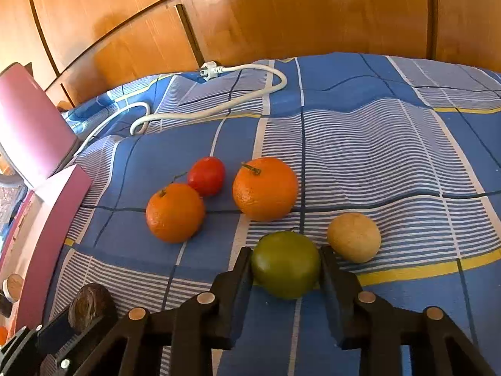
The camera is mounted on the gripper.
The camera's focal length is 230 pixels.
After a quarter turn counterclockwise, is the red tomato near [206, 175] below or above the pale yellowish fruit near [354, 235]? below
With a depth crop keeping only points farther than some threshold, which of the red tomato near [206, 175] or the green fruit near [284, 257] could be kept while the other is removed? the red tomato
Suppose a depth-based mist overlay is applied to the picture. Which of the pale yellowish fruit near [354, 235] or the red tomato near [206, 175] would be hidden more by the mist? the red tomato
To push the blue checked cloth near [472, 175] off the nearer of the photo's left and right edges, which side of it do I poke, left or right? left
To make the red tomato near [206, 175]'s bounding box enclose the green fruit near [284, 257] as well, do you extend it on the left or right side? right
